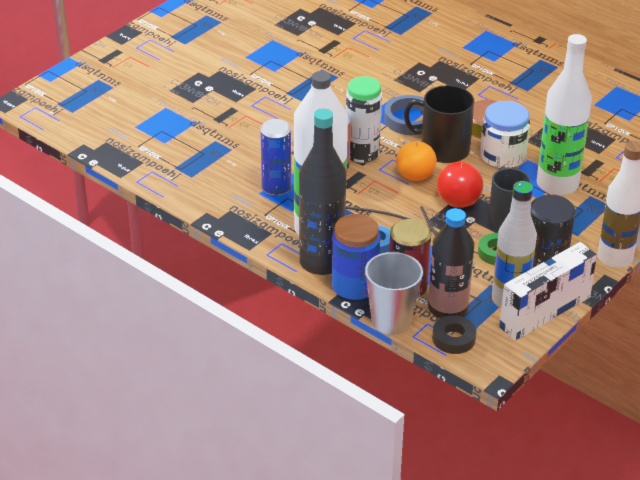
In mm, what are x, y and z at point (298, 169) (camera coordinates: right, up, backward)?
(-36, 117, -2537)

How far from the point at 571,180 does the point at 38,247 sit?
36.84 inches

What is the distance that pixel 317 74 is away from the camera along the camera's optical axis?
8.042ft

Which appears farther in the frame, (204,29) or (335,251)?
(204,29)

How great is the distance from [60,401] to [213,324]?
56.8cm

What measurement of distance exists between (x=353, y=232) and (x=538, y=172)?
18.04 inches

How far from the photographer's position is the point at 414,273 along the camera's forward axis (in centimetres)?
242.8

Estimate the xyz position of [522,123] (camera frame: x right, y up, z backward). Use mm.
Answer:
(359, 207, -2720)

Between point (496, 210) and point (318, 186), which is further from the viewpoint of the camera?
point (496, 210)

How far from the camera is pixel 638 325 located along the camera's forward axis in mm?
3347

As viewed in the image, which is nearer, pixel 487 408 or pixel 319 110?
pixel 319 110

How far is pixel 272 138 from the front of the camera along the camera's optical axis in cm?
262.7

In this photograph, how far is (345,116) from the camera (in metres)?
2.49

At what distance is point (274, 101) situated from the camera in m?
2.93

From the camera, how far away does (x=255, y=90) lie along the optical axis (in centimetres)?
296.0

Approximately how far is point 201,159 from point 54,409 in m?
0.52

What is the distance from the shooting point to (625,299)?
10.935ft

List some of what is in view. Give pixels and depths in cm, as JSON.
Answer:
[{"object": "cup", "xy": [393, 290], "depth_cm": 236.5}, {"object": "bottle", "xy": [565, 124], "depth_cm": 262.2}]
